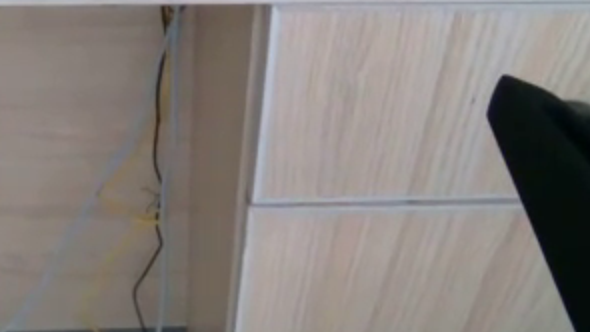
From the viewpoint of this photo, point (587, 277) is 0.11 meters away.
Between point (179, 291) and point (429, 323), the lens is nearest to point (429, 323).
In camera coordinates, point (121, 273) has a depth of 1.10 meters.
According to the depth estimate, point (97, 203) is 0.98 meters from the camera.
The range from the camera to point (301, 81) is 0.37 meters.
